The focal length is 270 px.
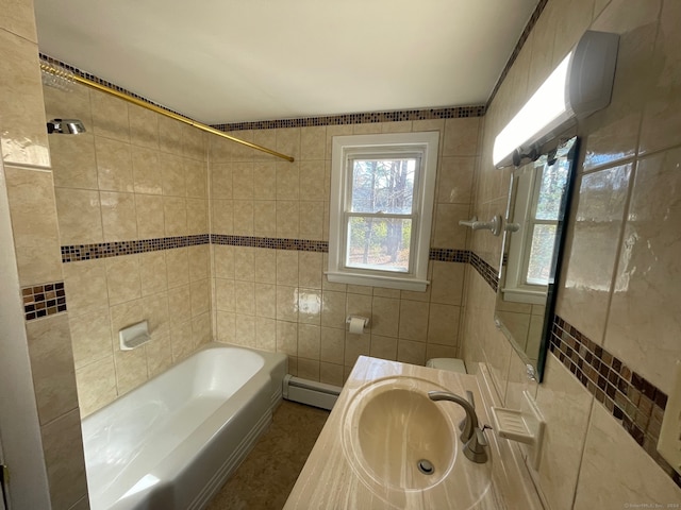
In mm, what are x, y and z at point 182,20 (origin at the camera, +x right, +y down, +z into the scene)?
(-641, -952, 1104)

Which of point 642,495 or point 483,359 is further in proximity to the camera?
point 483,359

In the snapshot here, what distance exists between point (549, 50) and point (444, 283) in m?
1.47

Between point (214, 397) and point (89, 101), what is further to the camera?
point (214, 397)

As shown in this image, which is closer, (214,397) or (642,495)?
(642,495)

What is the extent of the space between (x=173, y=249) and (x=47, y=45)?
4.31 ft

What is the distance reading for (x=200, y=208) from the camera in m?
2.42

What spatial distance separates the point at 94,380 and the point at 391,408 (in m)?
1.85

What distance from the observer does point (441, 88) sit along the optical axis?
1608 millimetres

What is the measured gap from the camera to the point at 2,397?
2.17 feet

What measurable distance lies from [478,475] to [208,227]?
2.54 meters

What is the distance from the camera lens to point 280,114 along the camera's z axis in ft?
6.94

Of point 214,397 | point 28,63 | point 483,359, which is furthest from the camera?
point 214,397

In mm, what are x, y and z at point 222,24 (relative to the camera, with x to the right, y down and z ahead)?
(-486, -953, 1126)

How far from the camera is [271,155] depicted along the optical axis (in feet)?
7.42

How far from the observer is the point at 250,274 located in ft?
8.15

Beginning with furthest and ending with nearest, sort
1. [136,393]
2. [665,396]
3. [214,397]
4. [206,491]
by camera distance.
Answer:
[214,397] > [136,393] > [206,491] > [665,396]

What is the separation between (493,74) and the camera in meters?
1.43

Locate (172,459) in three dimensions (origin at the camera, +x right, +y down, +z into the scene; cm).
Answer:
(-86, 105, 140)

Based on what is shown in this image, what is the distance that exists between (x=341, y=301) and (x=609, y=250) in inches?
74.5

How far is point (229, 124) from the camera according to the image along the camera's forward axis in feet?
7.79

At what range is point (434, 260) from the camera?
2033 millimetres

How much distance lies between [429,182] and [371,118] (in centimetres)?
64
